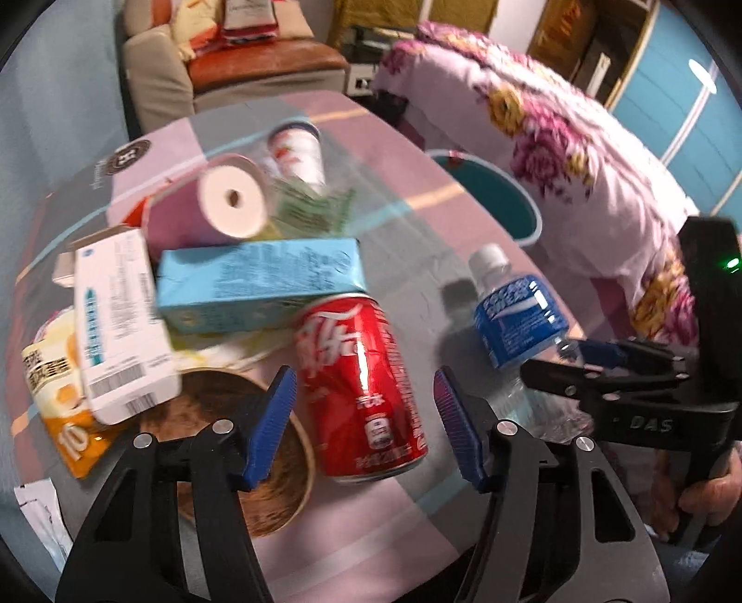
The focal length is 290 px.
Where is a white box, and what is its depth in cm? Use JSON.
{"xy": [120, 325], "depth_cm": 11.0}
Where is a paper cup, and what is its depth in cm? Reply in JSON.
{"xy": [297, 149], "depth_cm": 20.2}
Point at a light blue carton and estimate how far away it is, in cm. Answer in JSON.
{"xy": [259, 283], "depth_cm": 13.5}
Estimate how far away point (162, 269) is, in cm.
12.5
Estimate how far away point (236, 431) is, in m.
0.070
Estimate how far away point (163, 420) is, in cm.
11.8
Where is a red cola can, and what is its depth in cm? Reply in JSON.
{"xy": [364, 385], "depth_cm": 12.6}
